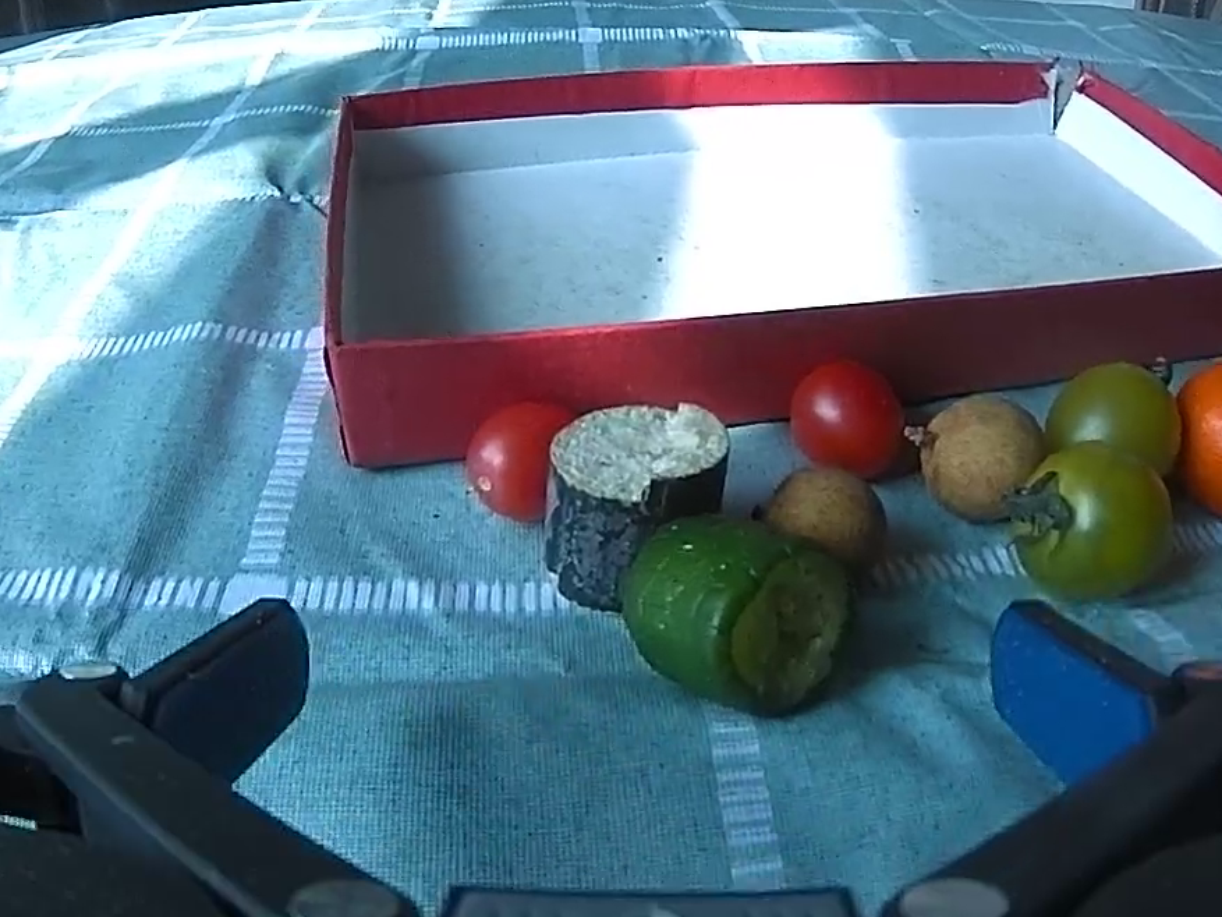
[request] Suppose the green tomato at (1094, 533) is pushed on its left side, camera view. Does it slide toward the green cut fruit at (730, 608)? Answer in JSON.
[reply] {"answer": "no"}
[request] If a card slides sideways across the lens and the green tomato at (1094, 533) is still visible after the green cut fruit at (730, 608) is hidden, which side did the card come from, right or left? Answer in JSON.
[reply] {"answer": "left"}
